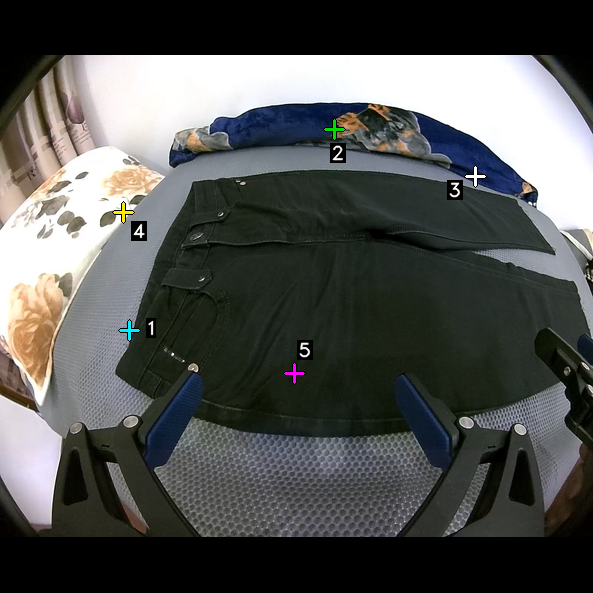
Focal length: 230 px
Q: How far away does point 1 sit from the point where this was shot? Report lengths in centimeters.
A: About 21cm from the camera.
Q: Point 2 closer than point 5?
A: No
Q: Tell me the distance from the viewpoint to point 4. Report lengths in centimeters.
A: Close to 35cm.
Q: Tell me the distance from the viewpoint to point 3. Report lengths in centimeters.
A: Around 37cm.
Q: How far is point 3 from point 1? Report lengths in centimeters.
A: About 74cm.
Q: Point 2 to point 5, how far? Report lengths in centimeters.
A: Somewhere around 49cm.
